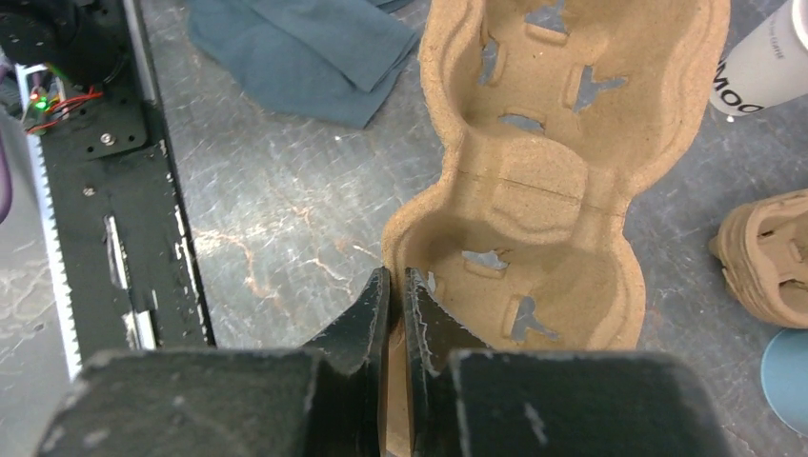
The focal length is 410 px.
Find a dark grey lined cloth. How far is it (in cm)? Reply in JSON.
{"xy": [313, 54], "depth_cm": 40.0}
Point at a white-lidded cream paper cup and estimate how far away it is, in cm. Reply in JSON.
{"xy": [761, 75], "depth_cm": 35.7}
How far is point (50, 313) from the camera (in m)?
0.380
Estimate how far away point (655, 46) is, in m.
0.156
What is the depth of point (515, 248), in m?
0.158
